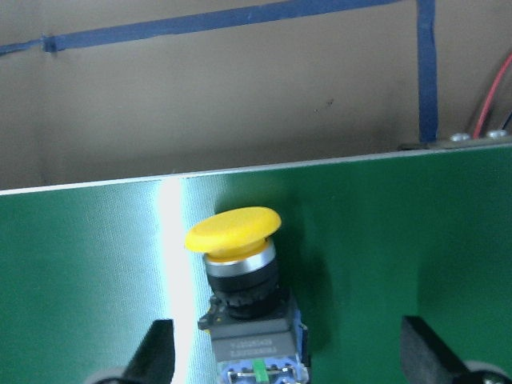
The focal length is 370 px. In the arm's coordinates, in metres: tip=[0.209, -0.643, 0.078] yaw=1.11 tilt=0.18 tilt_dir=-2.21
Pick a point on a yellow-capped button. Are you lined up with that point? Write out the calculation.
Yellow-capped button: pixel (232, 235)
Going straight down, the gripper lands at: (285, 328)
Offset right in the image: about -0.017 m
Offset up in the image: about 0.044 m
Image right, in the arm's axes = (cos(yaw), sin(yaw)) = (cos(1.11), sin(1.11)) = (0.445, 0.896)
Image up, in the arm's axes = (-sin(yaw), cos(yaw)) = (-0.896, 0.445)
Move = offset right * image right + offset up * image up = -0.017 * (0.445, 0.896) + 0.044 * (-0.896, 0.445) = (-0.047, 0.004) m
Target = tip + move = (0.209, -0.643) + (-0.047, 0.004) = (0.162, -0.639) m
Distance to move = sqrt((-0.047)^2 + 0.004^2) = 0.047 m
Lined up (within 0.02 m)? 0.047 >= 0.02, so no
